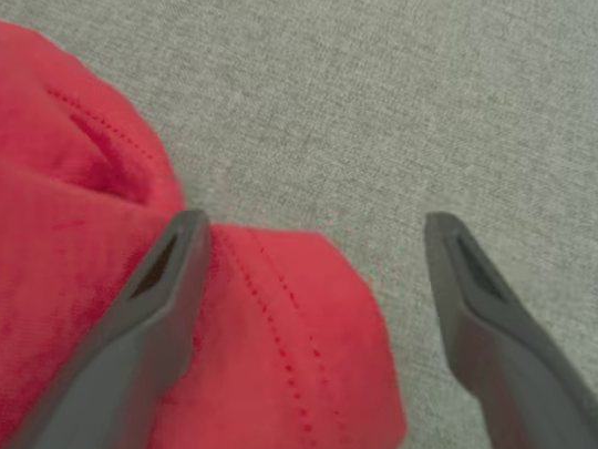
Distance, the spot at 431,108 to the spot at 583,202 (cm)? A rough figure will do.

5

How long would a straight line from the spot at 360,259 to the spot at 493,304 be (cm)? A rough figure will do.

5

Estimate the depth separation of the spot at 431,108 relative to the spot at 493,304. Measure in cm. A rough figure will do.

7

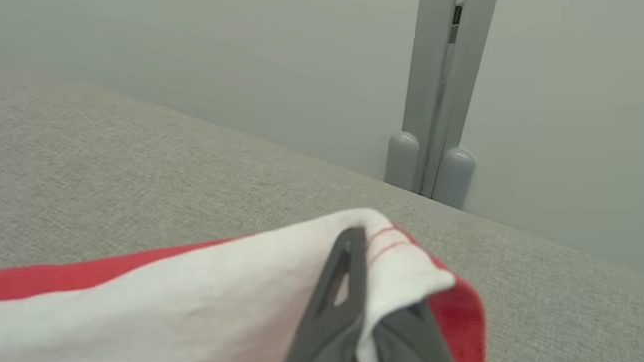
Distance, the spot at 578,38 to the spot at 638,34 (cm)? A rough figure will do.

5

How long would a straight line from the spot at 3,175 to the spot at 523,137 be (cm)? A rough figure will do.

48

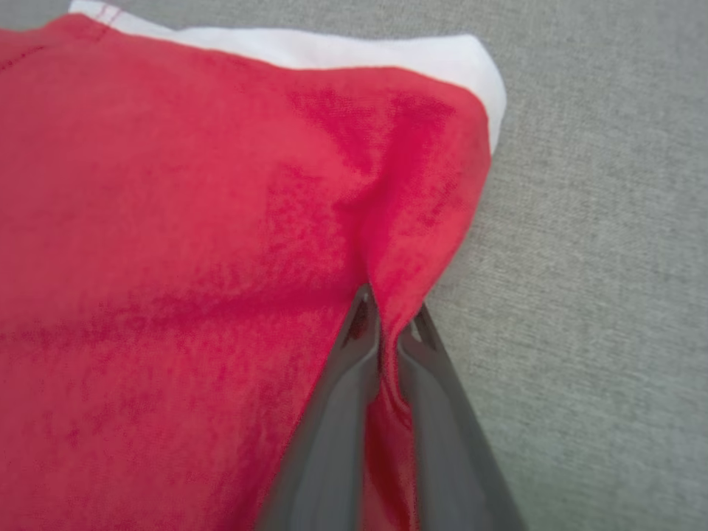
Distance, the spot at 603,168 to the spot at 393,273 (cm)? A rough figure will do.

8

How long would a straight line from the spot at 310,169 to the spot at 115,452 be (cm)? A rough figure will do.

9

